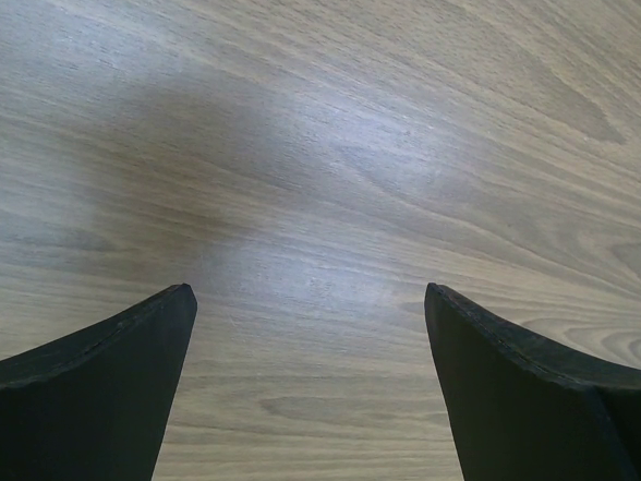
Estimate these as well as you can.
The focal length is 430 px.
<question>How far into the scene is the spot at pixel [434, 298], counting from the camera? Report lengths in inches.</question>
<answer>5.7 inches</answer>
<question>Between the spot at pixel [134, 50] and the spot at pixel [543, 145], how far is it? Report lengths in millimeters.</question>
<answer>211 millimeters</answer>
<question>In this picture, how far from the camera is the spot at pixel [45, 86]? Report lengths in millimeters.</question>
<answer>151 millimeters</answer>
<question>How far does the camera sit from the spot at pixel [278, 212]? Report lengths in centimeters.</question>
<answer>19.5 centimeters</answer>
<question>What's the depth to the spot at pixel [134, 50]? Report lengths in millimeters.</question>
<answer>157 millimeters</answer>
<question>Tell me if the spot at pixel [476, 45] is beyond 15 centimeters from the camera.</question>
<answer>yes</answer>
